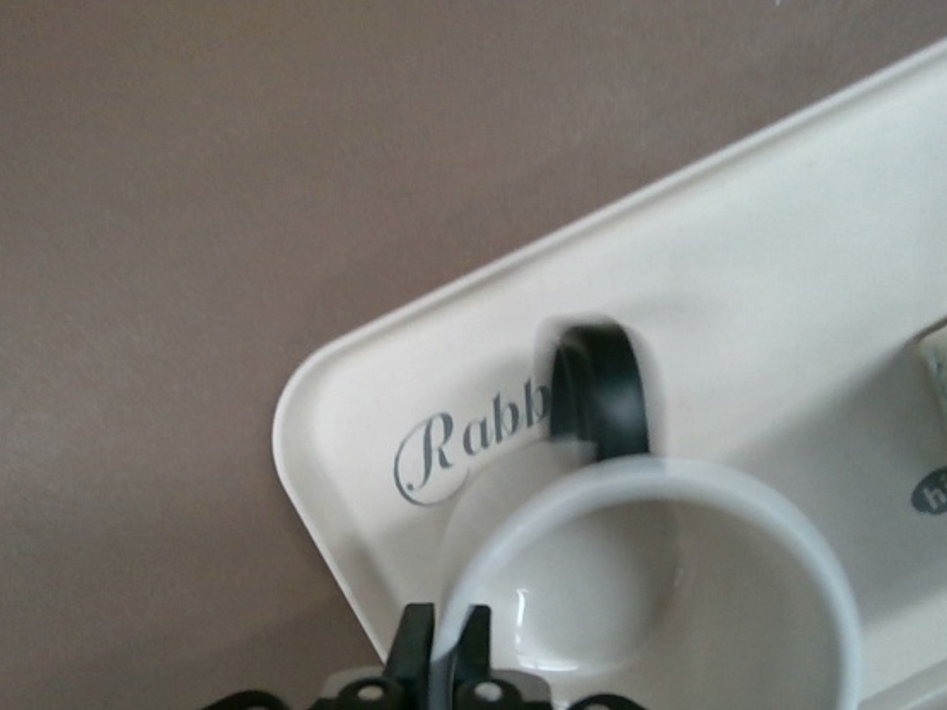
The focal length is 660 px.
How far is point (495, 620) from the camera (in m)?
0.22
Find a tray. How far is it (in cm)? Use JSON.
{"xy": [778, 273], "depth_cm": 21.8}
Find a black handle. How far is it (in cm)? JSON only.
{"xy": [596, 384], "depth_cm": 15.1}
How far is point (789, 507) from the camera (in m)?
0.16
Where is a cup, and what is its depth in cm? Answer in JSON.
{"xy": [669, 584], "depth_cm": 21.2}
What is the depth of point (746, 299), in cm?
21.8
